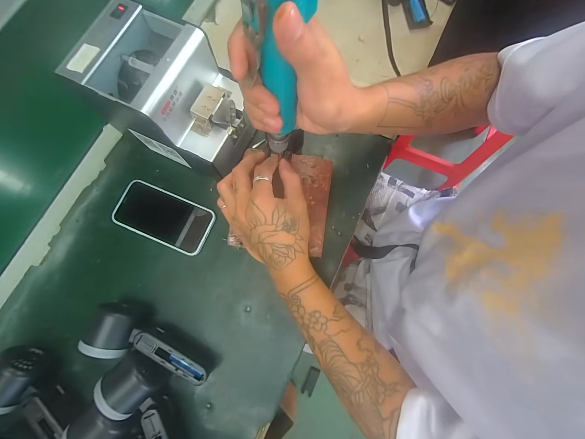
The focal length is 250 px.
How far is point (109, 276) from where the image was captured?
37.6cm

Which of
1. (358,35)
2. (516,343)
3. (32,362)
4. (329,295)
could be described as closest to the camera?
(516,343)

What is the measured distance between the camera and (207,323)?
0.36 meters

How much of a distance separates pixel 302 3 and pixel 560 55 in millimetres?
252

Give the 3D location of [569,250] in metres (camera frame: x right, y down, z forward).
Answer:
(0.211, 0.023, 0.192)

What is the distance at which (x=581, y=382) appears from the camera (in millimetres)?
162

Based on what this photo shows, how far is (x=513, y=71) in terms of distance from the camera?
27.4 cm

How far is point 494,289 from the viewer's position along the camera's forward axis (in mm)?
232

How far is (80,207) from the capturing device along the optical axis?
1.272 ft

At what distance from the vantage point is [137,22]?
30.2 centimetres

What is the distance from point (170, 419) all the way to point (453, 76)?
549mm

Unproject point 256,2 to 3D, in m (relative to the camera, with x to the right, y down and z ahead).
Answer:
(-0.021, -0.129, 0.151)

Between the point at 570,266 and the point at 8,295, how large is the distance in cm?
63.7

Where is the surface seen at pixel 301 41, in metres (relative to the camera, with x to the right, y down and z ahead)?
(0.006, -0.115, 0.163)

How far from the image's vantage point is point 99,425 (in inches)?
11.43

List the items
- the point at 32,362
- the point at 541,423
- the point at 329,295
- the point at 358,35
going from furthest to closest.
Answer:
the point at 358,35
the point at 32,362
the point at 329,295
the point at 541,423

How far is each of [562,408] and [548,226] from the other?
0.429 ft

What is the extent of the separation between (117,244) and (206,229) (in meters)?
0.14

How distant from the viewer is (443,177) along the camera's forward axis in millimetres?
1063

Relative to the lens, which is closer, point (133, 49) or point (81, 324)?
point (133, 49)

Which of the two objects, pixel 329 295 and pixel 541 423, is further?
pixel 329 295

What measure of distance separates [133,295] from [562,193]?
497mm

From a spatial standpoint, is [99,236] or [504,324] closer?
[504,324]
